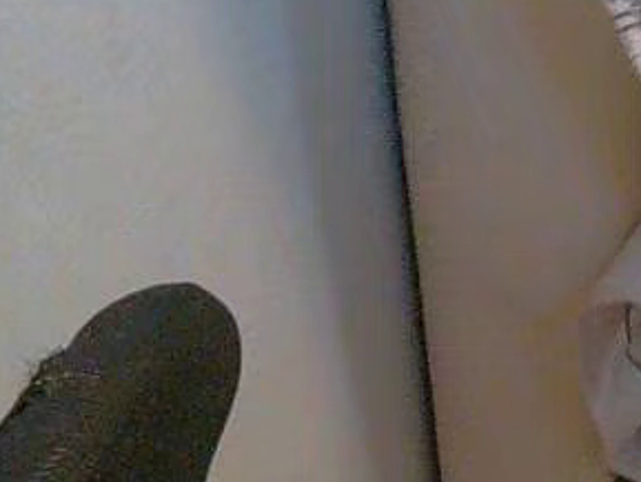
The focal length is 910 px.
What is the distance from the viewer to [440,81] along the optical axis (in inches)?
17.38

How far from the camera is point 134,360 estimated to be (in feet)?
0.268

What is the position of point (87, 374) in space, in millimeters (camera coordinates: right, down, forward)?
(-20, 12, 80)

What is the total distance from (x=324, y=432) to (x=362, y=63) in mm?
213

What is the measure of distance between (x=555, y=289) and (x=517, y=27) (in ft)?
0.508

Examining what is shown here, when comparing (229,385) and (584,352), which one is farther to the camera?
(584,352)

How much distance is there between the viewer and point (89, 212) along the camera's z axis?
32.2 cm

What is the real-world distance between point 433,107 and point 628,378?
0.581ft

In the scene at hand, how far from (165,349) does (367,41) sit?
36.8 centimetres

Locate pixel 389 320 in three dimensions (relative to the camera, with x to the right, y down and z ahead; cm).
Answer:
(4.3, 5.0, 54.8)

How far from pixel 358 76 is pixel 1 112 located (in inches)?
7.76

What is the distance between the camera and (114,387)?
0.254ft

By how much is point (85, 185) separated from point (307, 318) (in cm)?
17.9

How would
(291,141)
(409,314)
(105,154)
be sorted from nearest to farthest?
1. (105,154)
2. (291,141)
3. (409,314)

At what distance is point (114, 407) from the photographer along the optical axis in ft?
0.246

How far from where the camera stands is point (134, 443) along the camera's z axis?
7.5 cm

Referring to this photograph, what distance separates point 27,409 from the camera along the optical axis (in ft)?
0.248

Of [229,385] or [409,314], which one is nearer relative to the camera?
[229,385]

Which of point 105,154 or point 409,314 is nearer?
point 105,154

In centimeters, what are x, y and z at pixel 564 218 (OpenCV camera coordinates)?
(12.2, -1.1, 44.1)

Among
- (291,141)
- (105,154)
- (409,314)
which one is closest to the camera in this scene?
(105,154)

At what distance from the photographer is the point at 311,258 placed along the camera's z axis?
0.455 m

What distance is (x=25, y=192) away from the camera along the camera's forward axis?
298 millimetres
